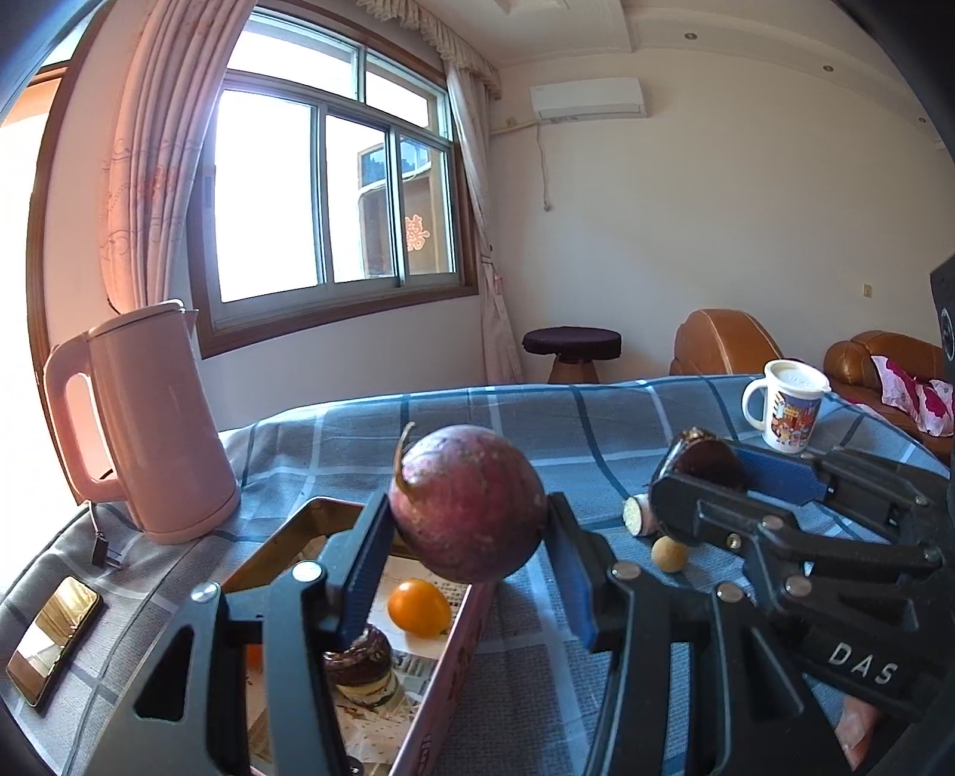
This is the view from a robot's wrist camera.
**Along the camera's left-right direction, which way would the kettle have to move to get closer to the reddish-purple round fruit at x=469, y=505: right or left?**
Right.

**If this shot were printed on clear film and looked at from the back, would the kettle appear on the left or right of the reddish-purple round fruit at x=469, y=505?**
Right.

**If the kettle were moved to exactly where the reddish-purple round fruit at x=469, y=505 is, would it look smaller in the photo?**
No.

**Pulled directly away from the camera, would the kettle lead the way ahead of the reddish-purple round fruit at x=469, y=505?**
Yes.

